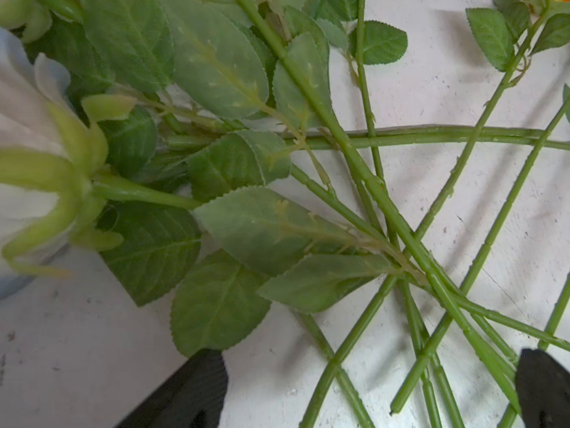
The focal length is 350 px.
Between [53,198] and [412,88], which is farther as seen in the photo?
[412,88]

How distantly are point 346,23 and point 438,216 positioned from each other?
136 mm

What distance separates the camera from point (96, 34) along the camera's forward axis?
15.6 centimetres

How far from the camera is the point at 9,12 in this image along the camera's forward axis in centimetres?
15.0

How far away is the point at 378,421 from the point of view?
18.3cm

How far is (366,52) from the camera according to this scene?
0.707 feet

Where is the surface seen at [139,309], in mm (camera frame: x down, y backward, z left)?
(38, -177, 61)

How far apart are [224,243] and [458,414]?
0.15 m

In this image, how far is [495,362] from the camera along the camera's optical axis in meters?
0.17

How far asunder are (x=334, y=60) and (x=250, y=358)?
0.17 m

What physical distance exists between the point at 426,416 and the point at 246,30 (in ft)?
0.69

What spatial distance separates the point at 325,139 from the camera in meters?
0.20

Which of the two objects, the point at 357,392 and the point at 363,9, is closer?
the point at 357,392

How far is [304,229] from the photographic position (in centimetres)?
14.1

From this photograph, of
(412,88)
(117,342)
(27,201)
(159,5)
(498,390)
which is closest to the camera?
(27,201)

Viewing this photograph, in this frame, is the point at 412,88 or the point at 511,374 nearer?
the point at 511,374

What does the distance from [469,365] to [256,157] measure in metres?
0.17

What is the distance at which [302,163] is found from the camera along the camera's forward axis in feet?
0.66

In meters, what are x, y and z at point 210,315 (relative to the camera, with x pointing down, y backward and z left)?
(0.035, -0.147, 0.026)

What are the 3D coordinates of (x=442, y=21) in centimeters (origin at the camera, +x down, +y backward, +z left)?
(-14.4, -24.2, -12.4)

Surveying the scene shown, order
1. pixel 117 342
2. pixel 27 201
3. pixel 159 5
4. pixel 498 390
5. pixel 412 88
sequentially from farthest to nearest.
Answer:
pixel 412 88 > pixel 498 390 > pixel 117 342 > pixel 159 5 > pixel 27 201

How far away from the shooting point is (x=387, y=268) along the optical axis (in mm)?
145

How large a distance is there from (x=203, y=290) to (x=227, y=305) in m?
0.01
